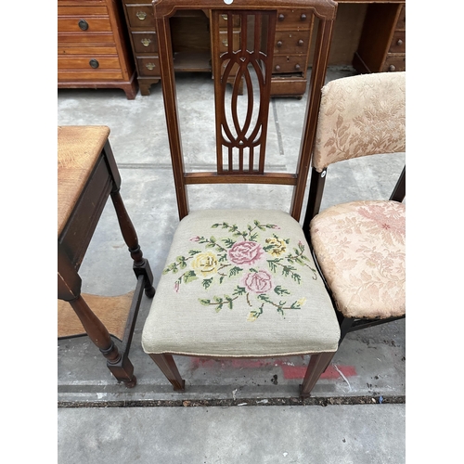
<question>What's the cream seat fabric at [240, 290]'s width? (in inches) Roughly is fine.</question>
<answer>roughly 15 inches</answer>
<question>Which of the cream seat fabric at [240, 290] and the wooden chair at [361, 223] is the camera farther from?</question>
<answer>the wooden chair</answer>
